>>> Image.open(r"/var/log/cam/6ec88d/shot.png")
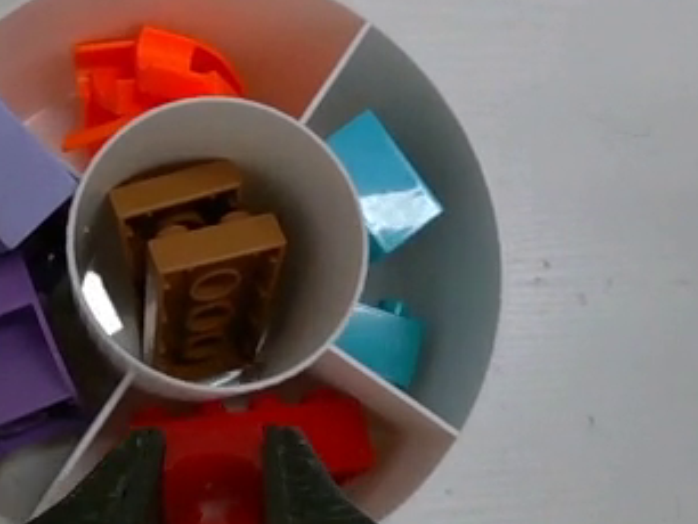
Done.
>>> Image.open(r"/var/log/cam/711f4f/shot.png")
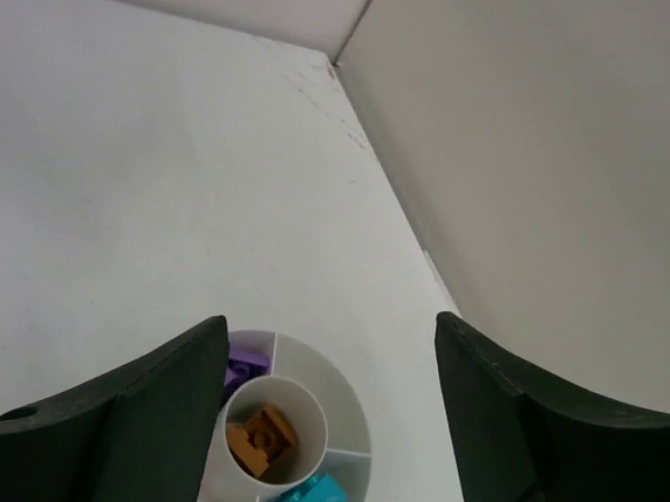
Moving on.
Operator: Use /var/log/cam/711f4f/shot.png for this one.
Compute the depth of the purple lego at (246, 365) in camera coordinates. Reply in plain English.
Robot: Along the camera's viewing axis, the purple lego at (246, 365) is 30.9 centimetres out.
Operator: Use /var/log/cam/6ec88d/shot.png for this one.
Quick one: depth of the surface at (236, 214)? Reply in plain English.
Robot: The image puts the surface at (236, 214) at a depth of 21.3 centimetres.
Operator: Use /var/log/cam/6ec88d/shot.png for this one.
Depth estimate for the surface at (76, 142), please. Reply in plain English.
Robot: The z-distance from the camera to the surface at (76, 142) is 23.3 centimetres.
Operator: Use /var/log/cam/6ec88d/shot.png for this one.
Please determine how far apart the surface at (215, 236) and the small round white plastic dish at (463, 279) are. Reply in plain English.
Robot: The surface at (215, 236) and the small round white plastic dish at (463, 279) sit about 6.6 centimetres from each other.
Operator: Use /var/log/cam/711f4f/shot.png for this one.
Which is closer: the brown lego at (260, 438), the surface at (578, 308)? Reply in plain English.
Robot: Between the brown lego at (260, 438) and the surface at (578, 308), the lens is nearest to the brown lego at (260, 438).
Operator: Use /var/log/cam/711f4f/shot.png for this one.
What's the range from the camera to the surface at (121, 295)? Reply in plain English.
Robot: The depth of the surface at (121, 295) is 38.5 centimetres.
